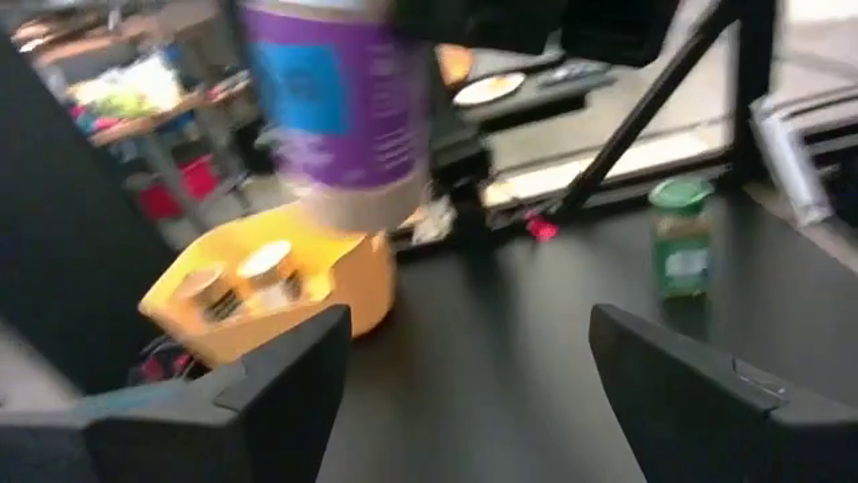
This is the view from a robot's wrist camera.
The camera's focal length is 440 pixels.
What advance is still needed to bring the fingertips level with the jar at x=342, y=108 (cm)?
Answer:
2.5 centimetres
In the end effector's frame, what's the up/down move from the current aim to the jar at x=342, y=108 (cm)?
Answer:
Up 5.0 centimetres
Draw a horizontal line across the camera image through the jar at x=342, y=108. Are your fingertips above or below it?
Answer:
Below
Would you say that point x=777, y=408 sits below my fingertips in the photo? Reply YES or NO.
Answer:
YES
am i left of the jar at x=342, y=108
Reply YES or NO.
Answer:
NO
